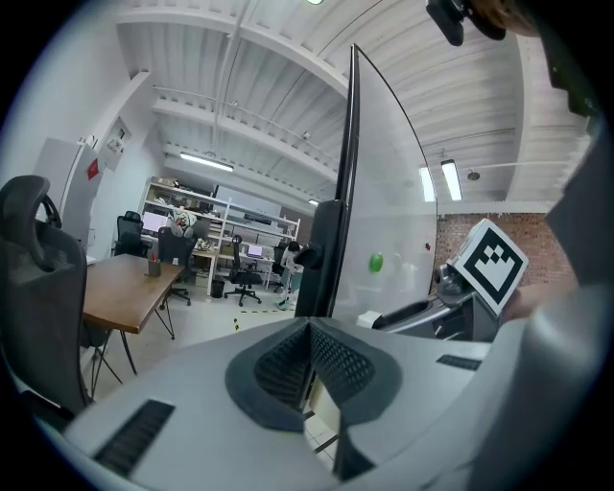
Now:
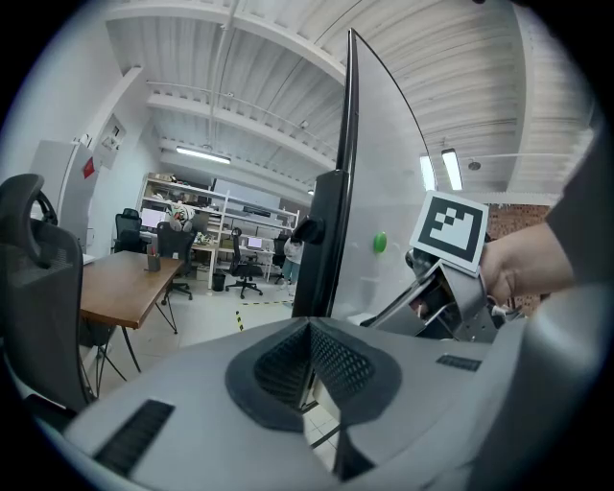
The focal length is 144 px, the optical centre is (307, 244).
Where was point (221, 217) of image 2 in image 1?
[222, 223]
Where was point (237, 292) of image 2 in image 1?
[235, 300]
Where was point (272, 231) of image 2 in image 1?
[273, 239]
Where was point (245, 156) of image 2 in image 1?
[247, 164]
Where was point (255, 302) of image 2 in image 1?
[254, 310]
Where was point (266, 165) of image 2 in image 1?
[268, 174]
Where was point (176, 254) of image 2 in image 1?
[176, 260]
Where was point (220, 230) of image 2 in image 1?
[220, 237]
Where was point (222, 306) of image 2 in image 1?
[220, 313]
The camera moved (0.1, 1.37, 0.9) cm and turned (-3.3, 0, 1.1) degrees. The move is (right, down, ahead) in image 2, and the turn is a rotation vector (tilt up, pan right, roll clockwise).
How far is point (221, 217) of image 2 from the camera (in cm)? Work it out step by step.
Match in image 1: (222, 223)
Lens distortion: too large to triangulate
Estimated depth: about 335.9 cm
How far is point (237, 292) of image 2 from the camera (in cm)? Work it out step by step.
Match in image 1: (235, 300)
Lens distortion: too large to triangulate
Estimated depth: about 261.7 cm
